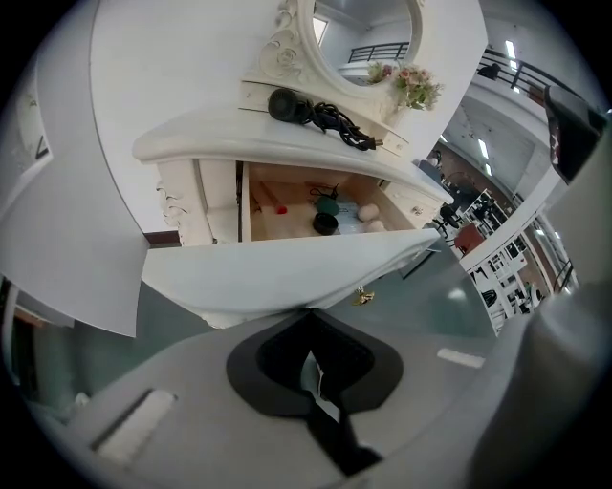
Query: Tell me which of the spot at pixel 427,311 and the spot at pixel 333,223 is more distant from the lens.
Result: The spot at pixel 427,311
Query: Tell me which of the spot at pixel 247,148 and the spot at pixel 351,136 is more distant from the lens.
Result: The spot at pixel 351,136
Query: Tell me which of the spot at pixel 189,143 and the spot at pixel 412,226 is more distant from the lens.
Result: The spot at pixel 412,226
